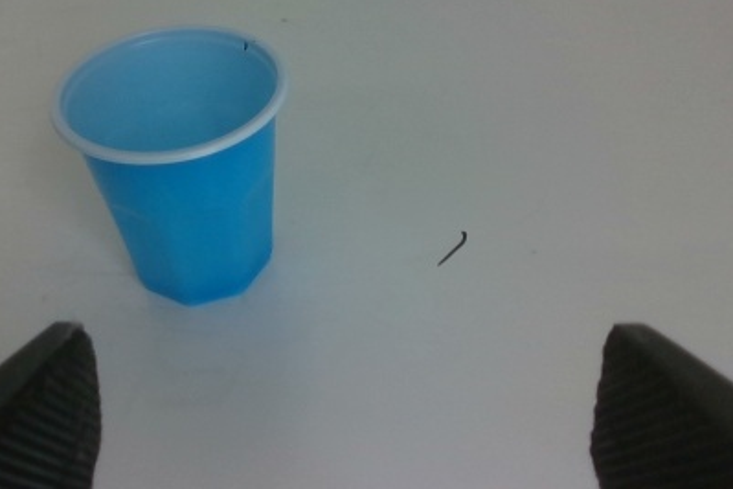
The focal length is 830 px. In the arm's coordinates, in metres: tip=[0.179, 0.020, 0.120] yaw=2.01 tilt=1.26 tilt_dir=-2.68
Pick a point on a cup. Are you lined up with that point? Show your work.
Cup: pixel (169, 100)
Spot straight below the gripper: below the image
Offset right in the image ~ -0.060 m
Offset up in the image ~ 0.171 m
Image right, in the arm's axes = (cos(yaw), sin(yaw)) = (cos(2.01), sin(2.01)) = (-0.425, 0.905)
Image up, in the arm's axes = (-sin(yaw), cos(yaw)) = (-0.905, -0.425)
Move = offset right * image right + offset up * image up = -0.060 * (-0.425, 0.905) + 0.171 * (-0.905, -0.425) = (-0.129, -0.127) m
Target = tip + move = (0.179, 0.020) + (-0.129, -0.127) = (0.050, -0.107) m
Length of the move = sqrt((-0.129)**2 + (-0.127)**2) = 0.181 m
Lined up (within 0.02 m)? 0.181 >= 0.02, so no
